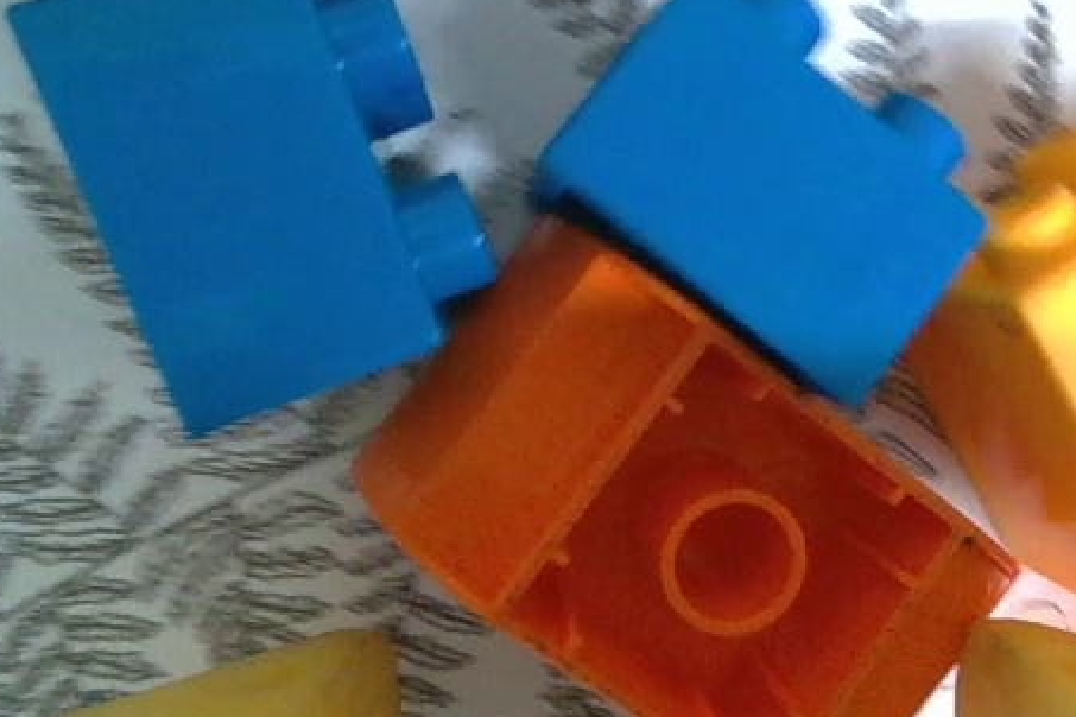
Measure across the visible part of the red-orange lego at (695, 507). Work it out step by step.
True span ≈ 3.1 cm
Edge pixels: (574, 671), (789, 383)
Span in pixels = √((789 − 574)² + (671 − 383)²) = 359 px
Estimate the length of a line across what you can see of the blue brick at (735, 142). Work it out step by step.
True span ≈ 3.1 cm
Edge pixels: (619, 57), (942, 295)
Span in pixels = √((942 − 619)² + (295 − 57)²) = 401 px
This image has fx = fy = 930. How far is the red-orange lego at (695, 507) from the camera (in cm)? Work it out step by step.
Distance from the camera = focal length × true span ÷ span in pixels = 930 × 3.1 ÷ 359 = 8.0 cm
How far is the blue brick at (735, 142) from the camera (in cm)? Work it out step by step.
Distance from the camera = focal length × true span ÷ span in pixels = 930 × 3.1 ÷ 401 = 7.2 cm
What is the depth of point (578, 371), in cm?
7.3
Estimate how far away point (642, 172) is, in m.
0.069
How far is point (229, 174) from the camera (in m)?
0.069
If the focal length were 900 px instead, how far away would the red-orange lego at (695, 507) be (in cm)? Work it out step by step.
Distance from the camera = focal length × true span ÷ span in pixels = 900 × 3.1 ÷ 359 = 7.8 cm
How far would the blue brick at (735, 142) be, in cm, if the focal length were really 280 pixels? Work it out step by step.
Distance from the camera = focal length × true span ÷ span in pixels = 280 × 3.1 ÷ 401 = 2.2 cm
